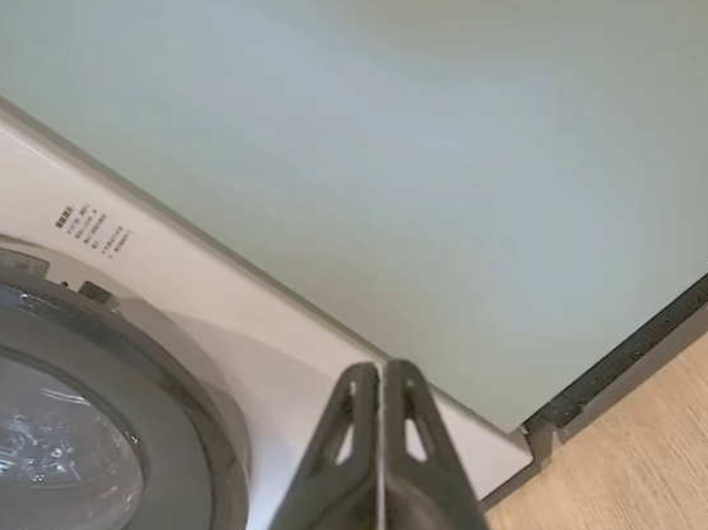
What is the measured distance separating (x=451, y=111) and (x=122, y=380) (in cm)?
31.1

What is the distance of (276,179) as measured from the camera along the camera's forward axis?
0.45 meters

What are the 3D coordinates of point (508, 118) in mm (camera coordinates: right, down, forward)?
(108, -104, 444)

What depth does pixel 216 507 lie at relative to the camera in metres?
0.55

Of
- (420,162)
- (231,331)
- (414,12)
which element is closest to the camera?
(414,12)

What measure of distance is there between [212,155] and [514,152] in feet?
0.71

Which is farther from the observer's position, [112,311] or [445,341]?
[445,341]

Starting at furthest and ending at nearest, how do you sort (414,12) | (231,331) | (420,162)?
1. (231,331)
2. (420,162)
3. (414,12)

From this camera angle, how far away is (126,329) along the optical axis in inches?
18.17

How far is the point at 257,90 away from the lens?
419mm

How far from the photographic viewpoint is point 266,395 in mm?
548

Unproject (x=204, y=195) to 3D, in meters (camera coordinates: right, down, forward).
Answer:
(-0.106, -0.049, 0.451)

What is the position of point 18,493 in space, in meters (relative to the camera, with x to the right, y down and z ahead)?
(-0.332, 0.226, 0.613)

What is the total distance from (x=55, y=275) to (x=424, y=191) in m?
0.28

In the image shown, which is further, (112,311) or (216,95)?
(112,311)

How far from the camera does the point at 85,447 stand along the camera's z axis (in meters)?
0.56

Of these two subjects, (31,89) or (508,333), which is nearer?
(31,89)

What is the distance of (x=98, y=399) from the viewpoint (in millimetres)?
493

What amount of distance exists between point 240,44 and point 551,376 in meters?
0.39

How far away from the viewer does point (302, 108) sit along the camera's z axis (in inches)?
16.85

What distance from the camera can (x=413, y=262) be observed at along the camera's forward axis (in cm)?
49.5

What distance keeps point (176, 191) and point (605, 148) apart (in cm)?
31.5

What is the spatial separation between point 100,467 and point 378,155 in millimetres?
388
